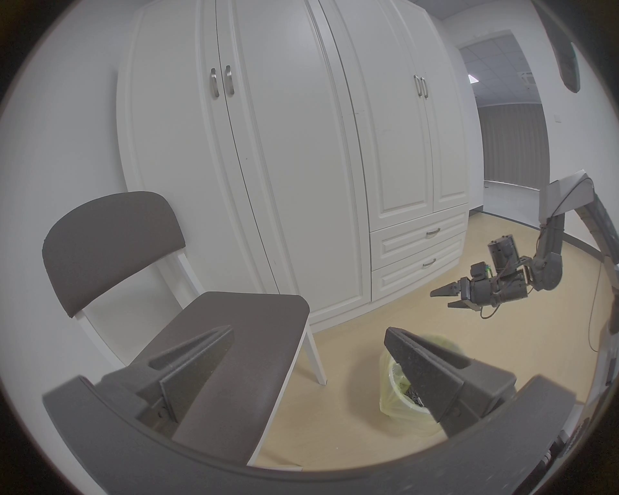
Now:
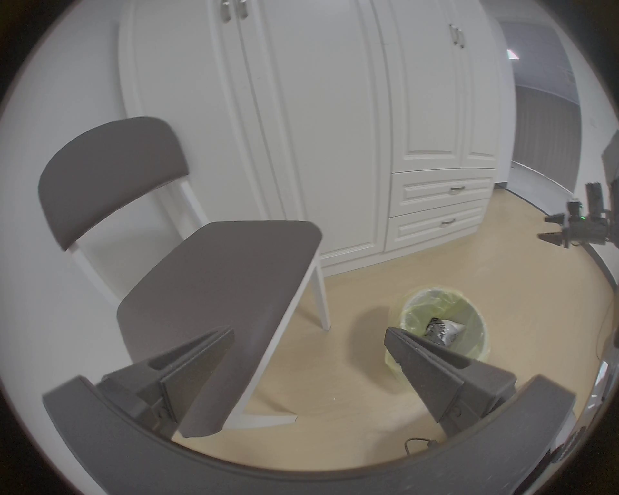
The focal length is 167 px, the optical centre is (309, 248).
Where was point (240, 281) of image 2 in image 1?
[242, 357]
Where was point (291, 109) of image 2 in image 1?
[276, 186]
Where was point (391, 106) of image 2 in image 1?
[363, 173]
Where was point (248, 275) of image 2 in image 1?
[248, 351]
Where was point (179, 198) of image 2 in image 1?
[176, 268]
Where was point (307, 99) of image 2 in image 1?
[289, 177]
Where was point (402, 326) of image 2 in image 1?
[391, 376]
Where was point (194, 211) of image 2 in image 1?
[191, 280]
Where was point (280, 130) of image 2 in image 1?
[267, 207]
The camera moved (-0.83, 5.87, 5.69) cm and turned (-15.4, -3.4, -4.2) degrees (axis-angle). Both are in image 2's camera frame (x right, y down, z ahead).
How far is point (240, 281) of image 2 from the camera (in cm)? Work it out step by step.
Same point in image 1: (242, 357)
Lens distortion: too large to triangulate
Depth by eye ≈ 24.0 cm
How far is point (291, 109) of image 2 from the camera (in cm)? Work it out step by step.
Same point in image 1: (276, 186)
Lens distortion: too large to triangulate
Depth by eye ≈ 37.3 cm
